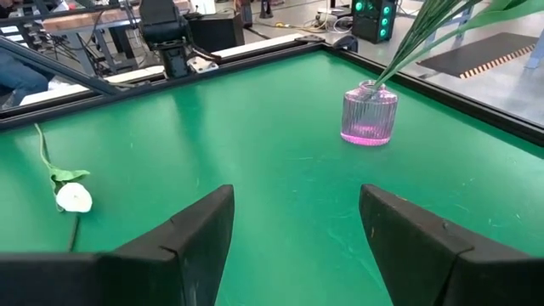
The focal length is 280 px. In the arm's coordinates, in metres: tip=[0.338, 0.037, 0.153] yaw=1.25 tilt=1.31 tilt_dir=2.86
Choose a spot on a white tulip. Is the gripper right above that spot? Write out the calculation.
White tulip: at (74, 200)
Spot straight below the gripper: below the image
Gap right in the image ≈ -0.252 m
Gap up in the image ≈ 0.141 m
Image right, in the arm's axes = (cos(yaw), sin(yaw)) = (cos(1.25), sin(1.25)) = (0.315, 0.949)
Image up, in the arm's axes = (-sin(yaw), cos(yaw)) = (-0.949, 0.315)
Move = gap right * image right + gap up * image up = -0.252 * (0.315, 0.949) + 0.141 * (-0.949, 0.315) = (-0.213, -0.195) m
Target = tip + move = (0.338, 0.037) + (-0.213, -0.195) = (0.125, -0.158) m
Length of the move = sqrt((-0.213)^2 + (-0.195)^2) = 0.289 m
Lined up (within 0.02 m)? 0.289 >= 0.02, so no
